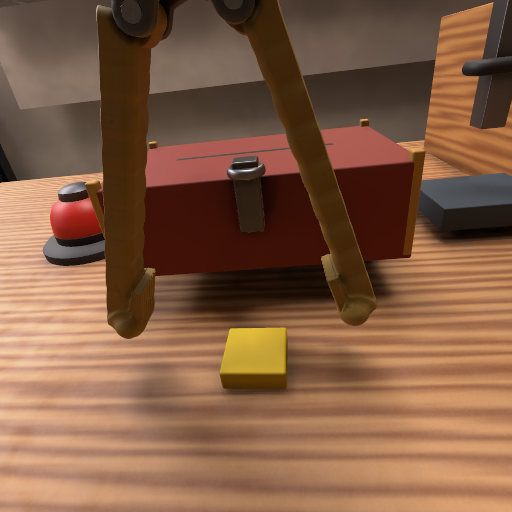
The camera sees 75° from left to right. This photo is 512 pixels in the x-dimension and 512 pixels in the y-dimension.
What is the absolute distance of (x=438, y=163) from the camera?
27.14 inches

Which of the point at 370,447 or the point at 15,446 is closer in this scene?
the point at 370,447

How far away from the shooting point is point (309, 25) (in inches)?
97.37

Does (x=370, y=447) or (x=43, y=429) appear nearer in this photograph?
(x=370, y=447)

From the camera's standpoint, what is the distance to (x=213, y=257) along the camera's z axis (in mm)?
312

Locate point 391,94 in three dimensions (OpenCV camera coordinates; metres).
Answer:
(1.261, -1.503, 3.098)

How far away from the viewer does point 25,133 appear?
133.63 inches

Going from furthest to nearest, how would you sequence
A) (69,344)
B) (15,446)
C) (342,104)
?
(342,104) → (69,344) → (15,446)

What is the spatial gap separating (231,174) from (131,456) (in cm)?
20.4

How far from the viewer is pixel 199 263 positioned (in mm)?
316

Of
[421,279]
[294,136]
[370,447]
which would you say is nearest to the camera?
[294,136]

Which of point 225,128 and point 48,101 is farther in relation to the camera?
point 225,128

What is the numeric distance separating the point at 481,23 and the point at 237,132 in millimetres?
2954

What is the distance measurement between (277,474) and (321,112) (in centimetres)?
341.1

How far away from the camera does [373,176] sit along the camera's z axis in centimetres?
26.9

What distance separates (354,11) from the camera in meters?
2.422

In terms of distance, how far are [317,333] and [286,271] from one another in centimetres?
10.9

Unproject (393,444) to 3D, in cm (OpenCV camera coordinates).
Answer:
(8.5, 11.7, 20.7)

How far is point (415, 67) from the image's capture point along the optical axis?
2984 mm

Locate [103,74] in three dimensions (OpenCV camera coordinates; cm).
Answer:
(-7.4, -8.8, 16.2)

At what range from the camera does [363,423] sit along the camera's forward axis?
0.221 metres

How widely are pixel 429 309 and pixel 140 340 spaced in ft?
0.893

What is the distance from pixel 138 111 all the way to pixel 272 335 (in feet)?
0.622
